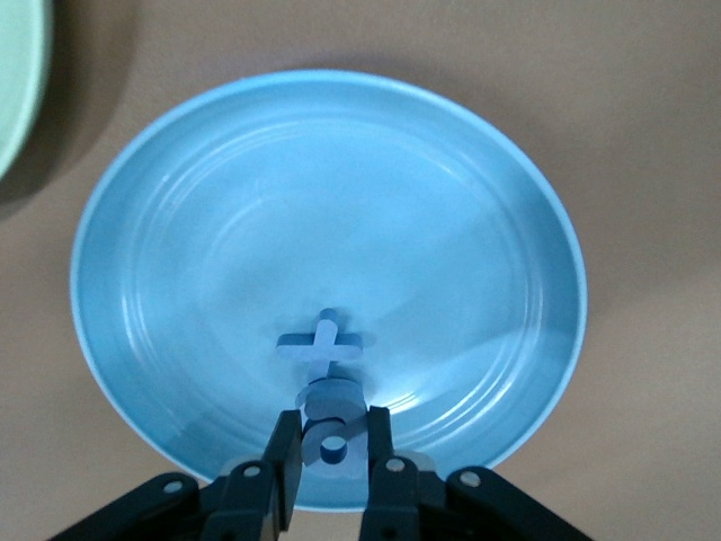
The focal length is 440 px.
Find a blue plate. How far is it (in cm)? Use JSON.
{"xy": [291, 194], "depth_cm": 16.7}
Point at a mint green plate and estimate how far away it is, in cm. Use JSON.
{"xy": [26, 19], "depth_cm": 12.3}
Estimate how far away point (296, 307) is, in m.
0.19
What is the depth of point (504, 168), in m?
0.15
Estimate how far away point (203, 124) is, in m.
0.14
